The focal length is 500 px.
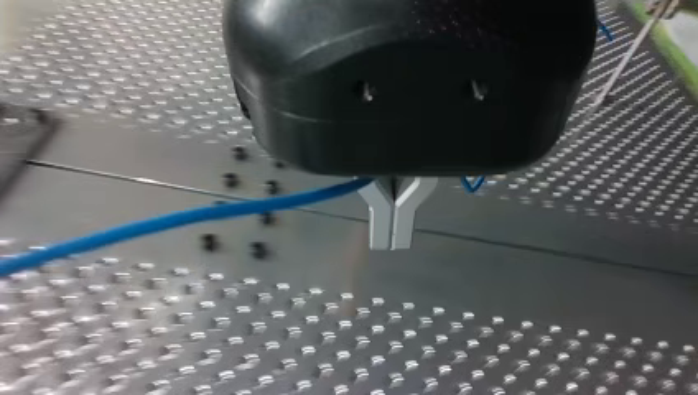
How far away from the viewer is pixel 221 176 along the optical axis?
35.7 cm

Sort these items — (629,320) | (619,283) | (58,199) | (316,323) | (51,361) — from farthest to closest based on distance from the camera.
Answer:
(619,283) → (629,320) → (58,199) → (316,323) → (51,361)

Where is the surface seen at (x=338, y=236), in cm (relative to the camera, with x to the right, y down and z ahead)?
(-1.1, 1.6, 34.2)

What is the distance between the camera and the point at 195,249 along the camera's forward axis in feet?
1.012

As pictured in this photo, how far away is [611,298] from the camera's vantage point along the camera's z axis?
1.175 ft

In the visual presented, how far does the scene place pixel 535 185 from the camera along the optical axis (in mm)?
436

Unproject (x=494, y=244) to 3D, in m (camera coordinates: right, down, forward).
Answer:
(0.104, 0.023, 0.371)

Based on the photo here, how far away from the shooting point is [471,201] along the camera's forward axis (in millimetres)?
401

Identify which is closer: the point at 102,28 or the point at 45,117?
the point at 45,117

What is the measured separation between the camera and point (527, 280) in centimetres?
35.2

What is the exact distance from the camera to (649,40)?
0.764 m

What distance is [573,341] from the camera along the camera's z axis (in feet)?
1.059

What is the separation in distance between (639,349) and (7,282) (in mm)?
382

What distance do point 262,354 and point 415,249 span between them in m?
0.133

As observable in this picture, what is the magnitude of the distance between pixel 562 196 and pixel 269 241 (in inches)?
10.19

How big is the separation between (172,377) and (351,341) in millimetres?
97

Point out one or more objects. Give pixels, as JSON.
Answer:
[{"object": "blue cable", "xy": [163, 221]}]

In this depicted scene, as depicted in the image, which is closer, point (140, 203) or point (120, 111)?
point (140, 203)
